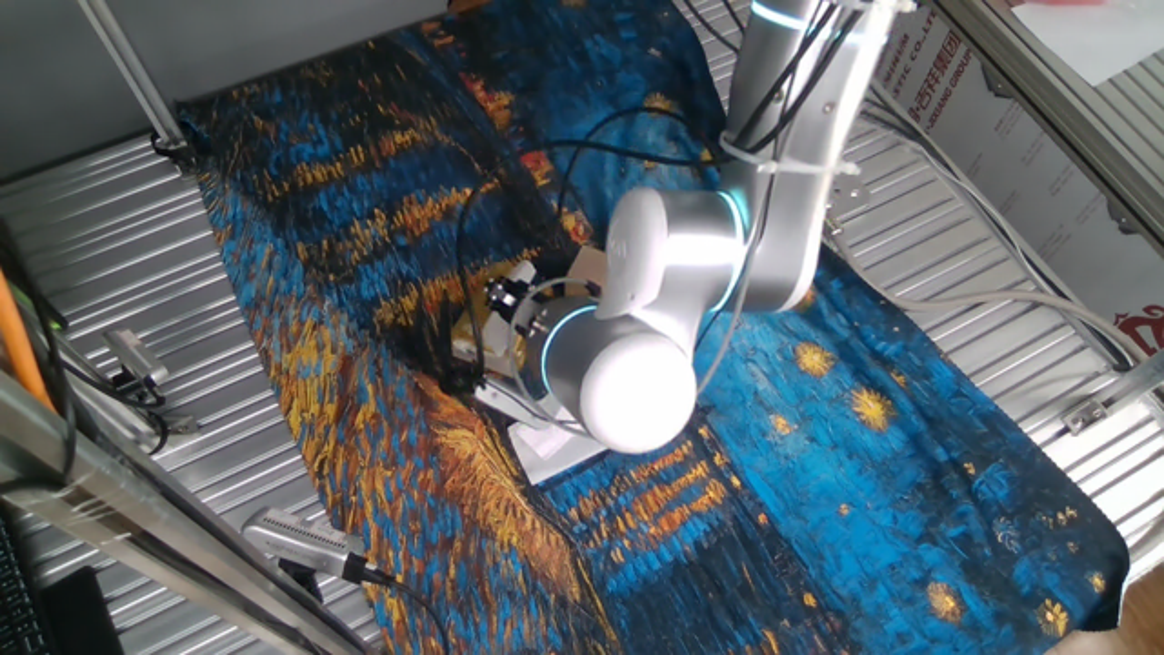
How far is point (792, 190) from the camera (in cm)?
63.8
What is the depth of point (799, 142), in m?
0.615
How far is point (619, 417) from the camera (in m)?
0.597
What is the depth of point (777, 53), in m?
0.591
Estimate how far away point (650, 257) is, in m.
0.632
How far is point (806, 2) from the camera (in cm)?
56.9
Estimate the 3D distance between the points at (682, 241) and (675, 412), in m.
0.132
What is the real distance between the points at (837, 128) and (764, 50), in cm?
7.9
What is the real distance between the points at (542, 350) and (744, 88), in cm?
28.0
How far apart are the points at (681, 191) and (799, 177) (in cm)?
9.2
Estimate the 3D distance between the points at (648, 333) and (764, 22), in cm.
23.7
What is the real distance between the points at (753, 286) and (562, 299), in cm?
19.6
